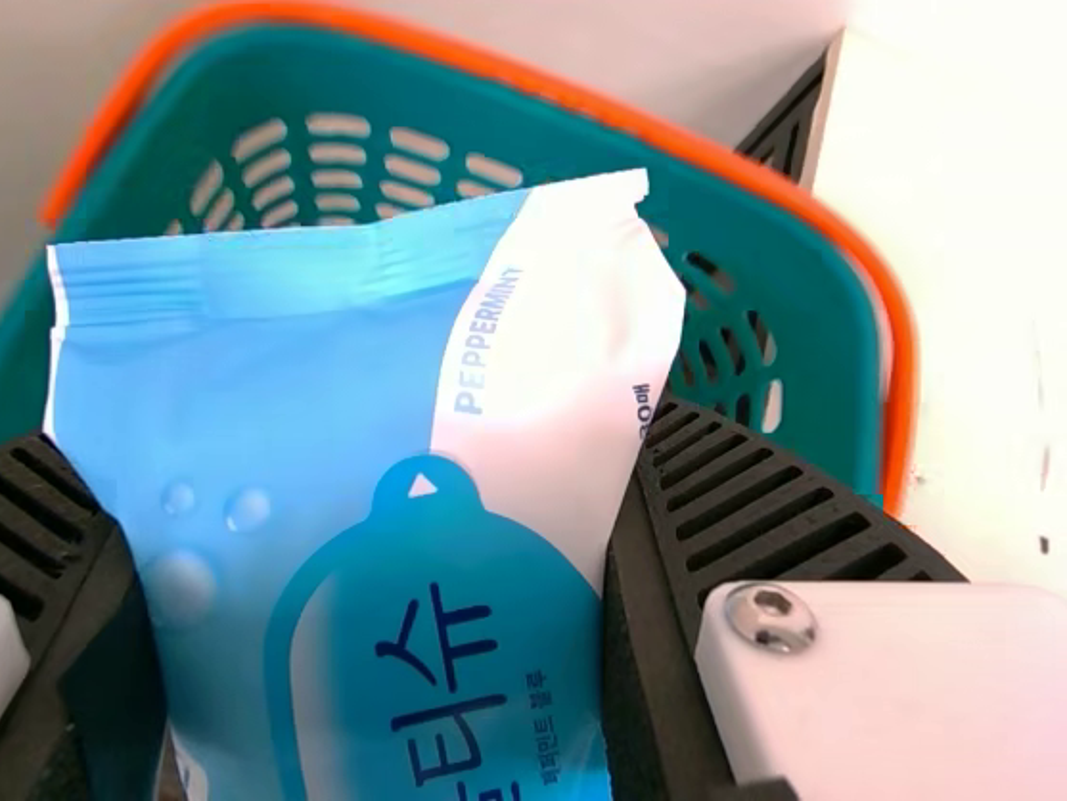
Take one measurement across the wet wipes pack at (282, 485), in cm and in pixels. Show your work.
True span ≈ 6.3 cm
Endpoints: (90, 485), (625, 485)
Span in pixels = 625 - 90 = 535 px
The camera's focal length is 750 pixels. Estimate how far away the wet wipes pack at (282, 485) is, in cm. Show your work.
Depth = focal length × true span / span in pixels = 750 × 6.3 / 535 = 8.8 cm
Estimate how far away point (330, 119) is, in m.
0.311
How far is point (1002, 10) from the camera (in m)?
0.346
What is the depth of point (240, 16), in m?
0.255
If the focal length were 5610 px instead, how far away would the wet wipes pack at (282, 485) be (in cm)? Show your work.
Depth = focal length × true span / span in pixels = 5610 × 6.3 / 535 = 66.1 cm
